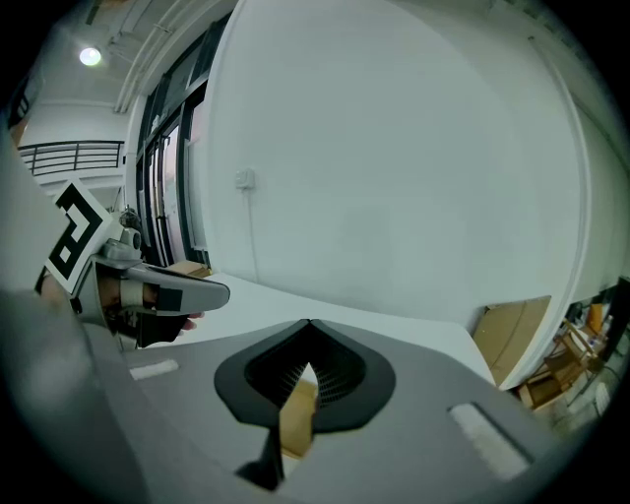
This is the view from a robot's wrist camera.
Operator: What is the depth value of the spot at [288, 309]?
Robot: ~484 millimetres
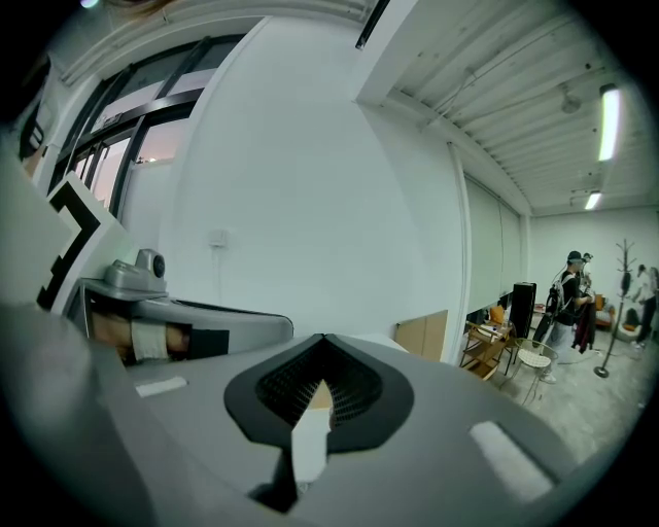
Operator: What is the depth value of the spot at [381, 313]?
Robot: ~909 millimetres
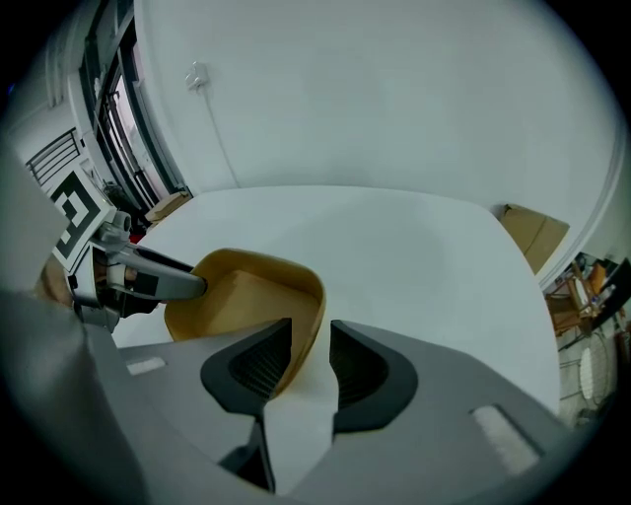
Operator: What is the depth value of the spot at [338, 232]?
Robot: ~236 millimetres
